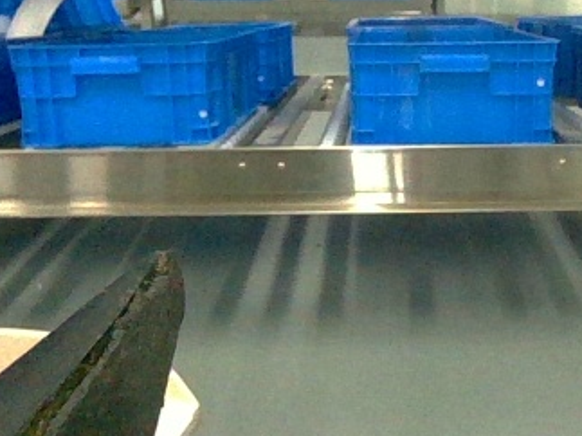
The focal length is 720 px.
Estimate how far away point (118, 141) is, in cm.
121.1
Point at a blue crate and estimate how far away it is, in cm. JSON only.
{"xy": [429, 83], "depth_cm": 110.6}
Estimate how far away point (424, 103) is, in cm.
111.4
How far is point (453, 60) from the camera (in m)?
1.088
